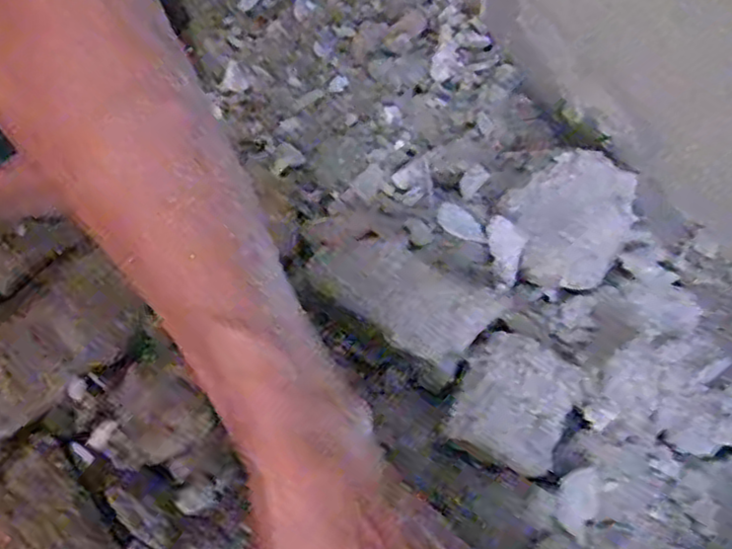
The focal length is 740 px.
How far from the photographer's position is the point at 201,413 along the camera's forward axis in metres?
0.415

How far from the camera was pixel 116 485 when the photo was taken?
0.397 m

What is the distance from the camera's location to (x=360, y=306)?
405mm

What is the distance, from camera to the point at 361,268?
0.424m

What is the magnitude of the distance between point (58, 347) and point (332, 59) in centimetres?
31.3

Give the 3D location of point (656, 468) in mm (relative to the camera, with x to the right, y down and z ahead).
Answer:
(142, 95, 361)

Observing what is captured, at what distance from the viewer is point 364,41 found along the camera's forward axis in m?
0.597

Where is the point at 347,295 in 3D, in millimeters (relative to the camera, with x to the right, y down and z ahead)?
(-10, 12, 409)

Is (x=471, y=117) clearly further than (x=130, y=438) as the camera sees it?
Yes

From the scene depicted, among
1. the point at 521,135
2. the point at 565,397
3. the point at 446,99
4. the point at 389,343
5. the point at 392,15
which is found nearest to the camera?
the point at 565,397

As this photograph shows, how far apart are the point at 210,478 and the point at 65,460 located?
0.084 meters

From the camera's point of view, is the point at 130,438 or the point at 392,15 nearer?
the point at 130,438

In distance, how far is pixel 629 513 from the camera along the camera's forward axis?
352 mm

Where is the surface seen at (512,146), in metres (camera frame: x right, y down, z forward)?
(0.093, -0.081, 0.469)

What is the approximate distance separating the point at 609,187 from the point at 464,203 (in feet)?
0.283

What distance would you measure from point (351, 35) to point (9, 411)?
0.385m

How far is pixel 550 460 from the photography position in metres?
0.355

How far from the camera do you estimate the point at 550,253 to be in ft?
1.324

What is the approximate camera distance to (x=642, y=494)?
354mm

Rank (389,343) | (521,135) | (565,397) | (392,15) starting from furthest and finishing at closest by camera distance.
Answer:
(392,15) > (521,135) > (389,343) > (565,397)

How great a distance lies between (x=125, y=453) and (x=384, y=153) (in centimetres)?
25.1

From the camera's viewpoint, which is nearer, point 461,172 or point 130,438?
point 130,438
